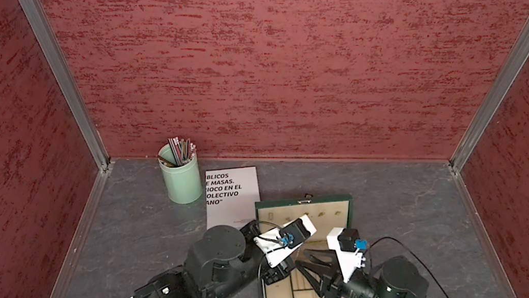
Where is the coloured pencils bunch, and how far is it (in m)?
(181, 151), 1.063 m
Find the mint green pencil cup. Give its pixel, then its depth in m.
(183, 184), 1.087 m
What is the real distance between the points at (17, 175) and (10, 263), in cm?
19.6
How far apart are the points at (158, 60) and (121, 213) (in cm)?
44.7
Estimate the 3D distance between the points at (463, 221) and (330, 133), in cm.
47.1
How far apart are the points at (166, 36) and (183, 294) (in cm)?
69.8
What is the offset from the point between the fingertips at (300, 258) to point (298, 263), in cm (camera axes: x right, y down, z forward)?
-0.5, 0.6, -2.1
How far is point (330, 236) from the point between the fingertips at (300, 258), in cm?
11.2
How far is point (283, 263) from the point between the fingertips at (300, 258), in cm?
16.1
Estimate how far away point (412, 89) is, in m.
1.063
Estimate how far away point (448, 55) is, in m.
0.985
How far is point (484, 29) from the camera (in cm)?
92.7
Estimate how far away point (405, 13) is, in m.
0.891
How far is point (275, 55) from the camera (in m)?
0.972
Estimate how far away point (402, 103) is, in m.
1.097
